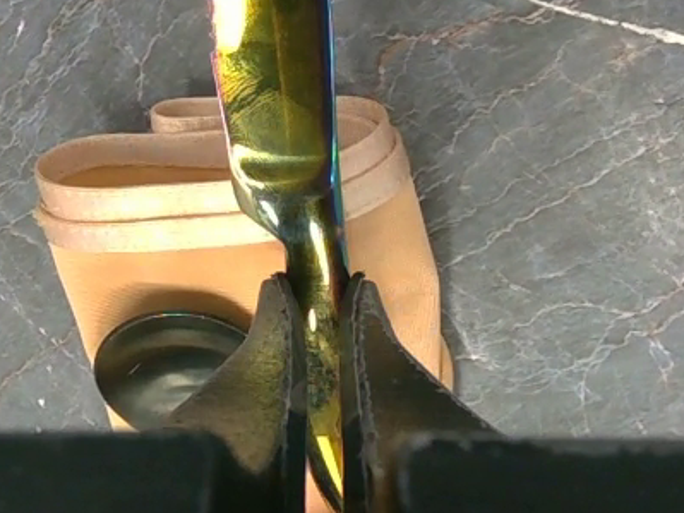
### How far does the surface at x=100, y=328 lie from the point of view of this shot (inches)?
Estimated at 7.3 in.

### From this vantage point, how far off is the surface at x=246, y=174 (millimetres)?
The depth is 121 mm.

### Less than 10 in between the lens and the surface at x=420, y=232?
Yes

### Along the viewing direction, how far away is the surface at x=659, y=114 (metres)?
Roughly 0.168 m.

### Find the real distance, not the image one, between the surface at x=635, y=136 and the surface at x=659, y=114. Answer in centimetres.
Roughly 0.7 cm.

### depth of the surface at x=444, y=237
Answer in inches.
Approximately 7.4 in.

